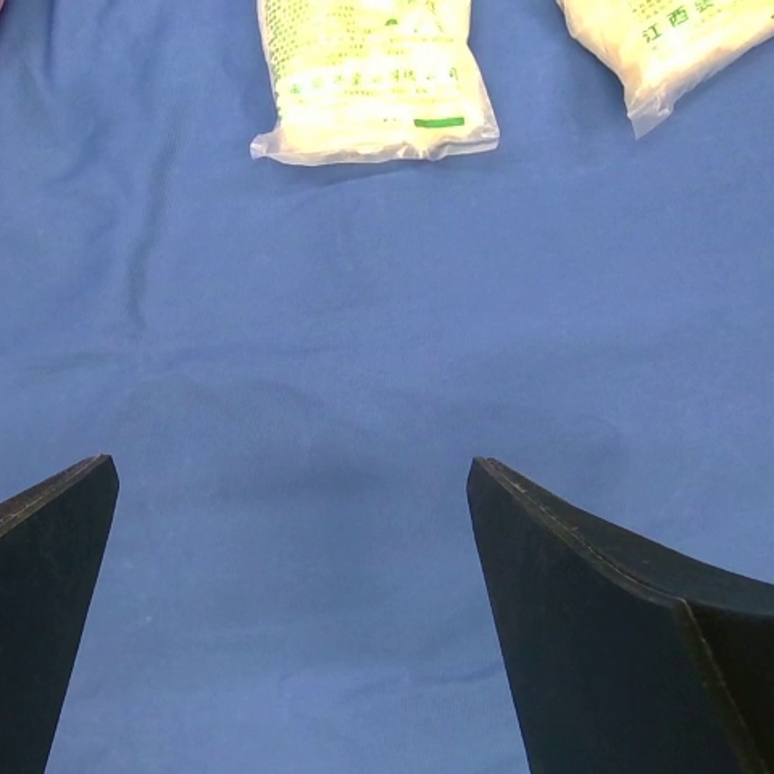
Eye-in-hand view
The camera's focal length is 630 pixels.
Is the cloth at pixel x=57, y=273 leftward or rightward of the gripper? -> left
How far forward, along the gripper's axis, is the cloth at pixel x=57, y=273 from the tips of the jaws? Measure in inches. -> 4.9
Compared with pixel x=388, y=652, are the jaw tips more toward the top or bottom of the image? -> top
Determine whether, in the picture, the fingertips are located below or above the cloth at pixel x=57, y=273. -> below
